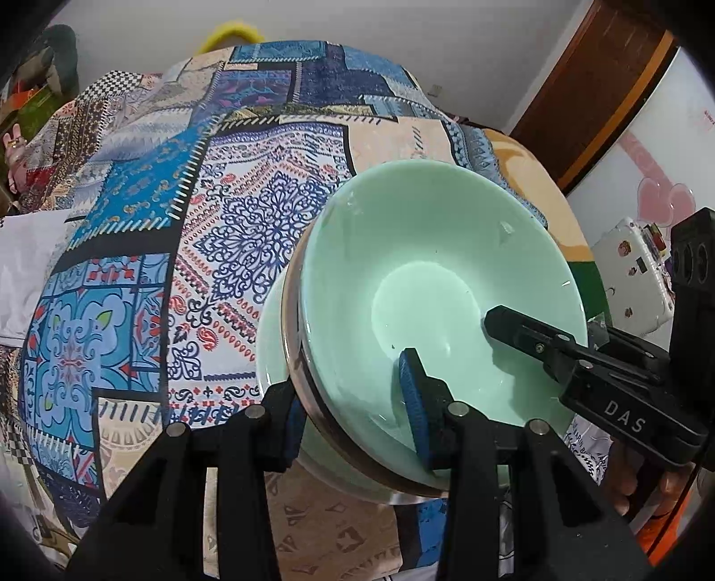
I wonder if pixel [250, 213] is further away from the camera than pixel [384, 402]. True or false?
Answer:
true
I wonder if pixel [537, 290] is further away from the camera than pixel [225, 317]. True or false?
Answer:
false
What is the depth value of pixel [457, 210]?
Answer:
14.2 cm
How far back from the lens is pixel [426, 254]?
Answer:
15.2 cm
